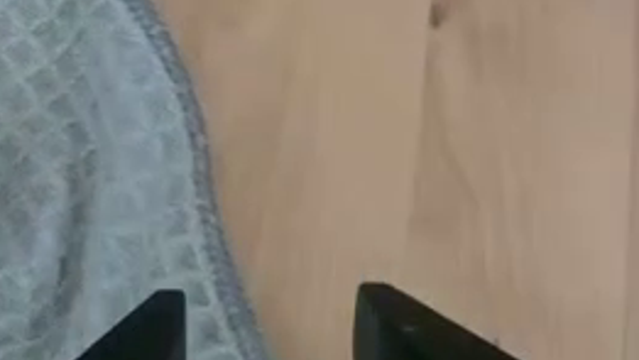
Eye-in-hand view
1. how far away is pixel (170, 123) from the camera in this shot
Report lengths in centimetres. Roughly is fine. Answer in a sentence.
From the look of it, pixel (170, 123) is 15 centimetres from the camera.
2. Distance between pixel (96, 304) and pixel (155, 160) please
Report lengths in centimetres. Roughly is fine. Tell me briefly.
The distance of pixel (96, 304) from pixel (155, 160) is about 3 centimetres.
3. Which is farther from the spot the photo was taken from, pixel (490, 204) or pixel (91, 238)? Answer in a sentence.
Of pixel (490, 204) and pixel (91, 238), the one farther from the camera is pixel (490, 204).
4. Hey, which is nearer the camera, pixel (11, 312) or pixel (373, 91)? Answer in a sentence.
From the camera's viewpoint, the closer of pixel (11, 312) and pixel (373, 91) is pixel (11, 312).
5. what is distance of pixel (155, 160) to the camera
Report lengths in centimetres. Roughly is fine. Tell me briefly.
In camera coordinates, pixel (155, 160) has a depth of 15 centimetres.
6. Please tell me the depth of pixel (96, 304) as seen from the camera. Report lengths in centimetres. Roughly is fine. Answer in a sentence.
From where the picture was taken, pixel (96, 304) is about 15 centimetres away.
